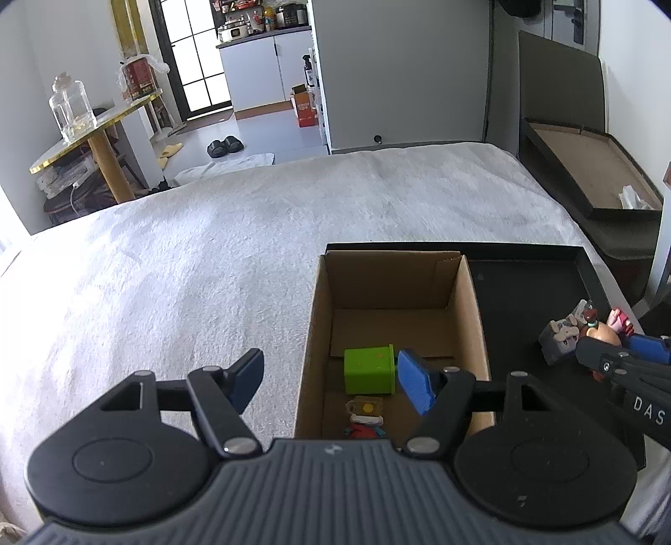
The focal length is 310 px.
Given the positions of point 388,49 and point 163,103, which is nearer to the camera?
point 388,49

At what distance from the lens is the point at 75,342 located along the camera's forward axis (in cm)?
39.8

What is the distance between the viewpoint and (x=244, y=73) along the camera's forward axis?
2090 millimetres

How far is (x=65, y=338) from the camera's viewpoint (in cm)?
40.7

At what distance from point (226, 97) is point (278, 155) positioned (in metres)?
1.541

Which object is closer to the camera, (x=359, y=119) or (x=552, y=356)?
(x=552, y=356)

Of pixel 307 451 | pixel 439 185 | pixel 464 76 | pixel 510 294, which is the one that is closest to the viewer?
pixel 307 451

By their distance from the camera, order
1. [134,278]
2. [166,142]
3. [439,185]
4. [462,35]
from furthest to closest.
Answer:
[166,142] > [462,35] > [439,185] > [134,278]

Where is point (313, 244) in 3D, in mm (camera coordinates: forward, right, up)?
(489, -28, 56)

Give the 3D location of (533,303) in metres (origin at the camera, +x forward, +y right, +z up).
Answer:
(0.350, 0.268, -0.032)

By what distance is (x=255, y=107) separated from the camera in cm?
234.4

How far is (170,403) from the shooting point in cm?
8.5

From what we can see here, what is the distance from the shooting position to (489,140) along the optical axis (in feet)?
4.856

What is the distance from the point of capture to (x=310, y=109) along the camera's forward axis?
1.885m

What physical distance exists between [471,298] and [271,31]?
2.586m

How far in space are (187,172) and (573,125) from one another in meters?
1.978

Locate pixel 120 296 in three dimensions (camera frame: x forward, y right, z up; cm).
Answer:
(45.8, -37.0, -3.0)

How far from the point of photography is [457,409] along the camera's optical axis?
7.3cm

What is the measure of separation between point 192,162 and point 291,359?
201.2 cm

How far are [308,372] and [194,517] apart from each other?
20.7cm

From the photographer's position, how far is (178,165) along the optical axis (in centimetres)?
190.8

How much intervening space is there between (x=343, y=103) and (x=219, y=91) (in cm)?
190.5

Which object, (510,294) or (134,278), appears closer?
(510,294)
